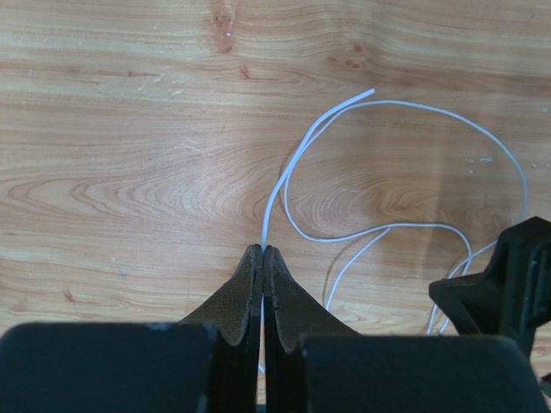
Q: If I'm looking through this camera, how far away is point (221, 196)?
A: 0.27m
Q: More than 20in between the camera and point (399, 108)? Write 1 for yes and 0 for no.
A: 0
